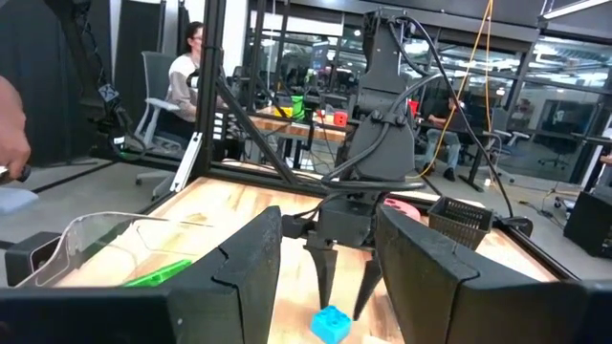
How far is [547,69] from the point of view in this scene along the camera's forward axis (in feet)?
13.851

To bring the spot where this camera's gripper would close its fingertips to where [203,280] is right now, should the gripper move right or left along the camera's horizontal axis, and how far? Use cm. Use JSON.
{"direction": "left", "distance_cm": 3.0}

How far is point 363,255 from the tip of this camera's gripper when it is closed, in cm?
44.0

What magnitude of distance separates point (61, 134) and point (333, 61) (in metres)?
2.834

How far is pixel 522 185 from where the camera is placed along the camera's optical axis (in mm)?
4218

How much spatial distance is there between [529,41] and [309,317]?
5168 mm

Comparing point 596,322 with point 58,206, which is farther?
point 58,206

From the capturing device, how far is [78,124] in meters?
2.887

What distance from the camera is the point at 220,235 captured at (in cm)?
51.0

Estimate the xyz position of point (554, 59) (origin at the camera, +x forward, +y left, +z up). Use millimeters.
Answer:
(4194, -3393, 1480)

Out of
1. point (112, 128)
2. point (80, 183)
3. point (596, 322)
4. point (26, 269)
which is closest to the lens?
point (596, 322)

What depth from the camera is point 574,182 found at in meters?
4.456

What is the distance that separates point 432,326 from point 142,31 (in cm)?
406.6

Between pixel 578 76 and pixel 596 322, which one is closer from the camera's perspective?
pixel 596 322

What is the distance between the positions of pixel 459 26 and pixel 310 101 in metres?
3.486

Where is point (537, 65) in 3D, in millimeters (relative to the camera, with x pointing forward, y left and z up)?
(4223, -3194, 1412)

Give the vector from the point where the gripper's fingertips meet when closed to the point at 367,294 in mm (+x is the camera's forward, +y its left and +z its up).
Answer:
(241, -61, -123)

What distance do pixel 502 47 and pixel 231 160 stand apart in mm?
4678

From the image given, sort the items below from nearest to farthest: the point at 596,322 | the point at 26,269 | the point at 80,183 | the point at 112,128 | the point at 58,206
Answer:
the point at 596,322, the point at 26,269, the point at 112,128, the point at 58,206, the point at 80,183

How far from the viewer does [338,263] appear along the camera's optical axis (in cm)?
48.7

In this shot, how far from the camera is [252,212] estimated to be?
0.610m

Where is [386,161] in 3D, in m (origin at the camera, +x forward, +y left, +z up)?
(0.298, -0.079, 0.007)

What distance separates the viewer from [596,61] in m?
4.131

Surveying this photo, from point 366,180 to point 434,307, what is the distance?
0.791 ft

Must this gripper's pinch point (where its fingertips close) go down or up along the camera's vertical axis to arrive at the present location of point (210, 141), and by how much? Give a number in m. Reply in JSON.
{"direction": "up", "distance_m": 0.081}

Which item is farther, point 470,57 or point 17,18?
point 470,57

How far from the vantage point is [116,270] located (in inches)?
15.12
